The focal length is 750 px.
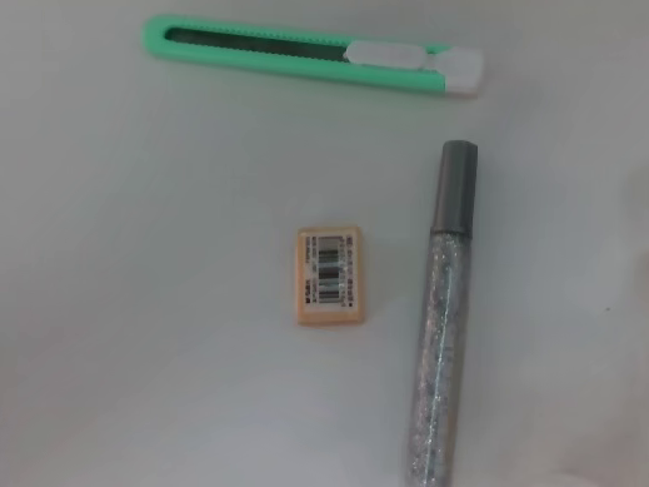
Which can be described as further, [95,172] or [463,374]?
[95,172]

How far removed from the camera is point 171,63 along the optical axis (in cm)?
28.6

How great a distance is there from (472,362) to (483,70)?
3.98 inches

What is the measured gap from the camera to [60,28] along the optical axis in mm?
298

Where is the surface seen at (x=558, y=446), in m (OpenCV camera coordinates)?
(0.070, 0.061, 0.228)

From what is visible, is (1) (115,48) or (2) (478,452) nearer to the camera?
(2) (478,452)

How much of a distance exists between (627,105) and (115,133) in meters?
0.181

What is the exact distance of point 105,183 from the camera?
0.276 meters

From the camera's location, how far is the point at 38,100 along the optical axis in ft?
0.951

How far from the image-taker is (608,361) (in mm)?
232

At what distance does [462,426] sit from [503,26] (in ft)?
0.460

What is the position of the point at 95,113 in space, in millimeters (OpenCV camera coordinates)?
(-85, -48, 285)

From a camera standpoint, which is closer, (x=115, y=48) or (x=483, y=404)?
(x=483, y=404)

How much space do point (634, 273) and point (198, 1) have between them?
0.186 m

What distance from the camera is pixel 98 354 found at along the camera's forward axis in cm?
25.9

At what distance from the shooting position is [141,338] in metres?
0.258

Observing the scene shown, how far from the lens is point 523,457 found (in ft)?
0.750

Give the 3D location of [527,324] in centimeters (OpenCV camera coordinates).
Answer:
(6.4, 2.6, 23.9)

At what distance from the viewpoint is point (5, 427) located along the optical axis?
0.257 m

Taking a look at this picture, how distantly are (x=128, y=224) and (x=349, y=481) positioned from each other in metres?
0.116

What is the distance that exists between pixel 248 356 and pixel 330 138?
81 millimetres
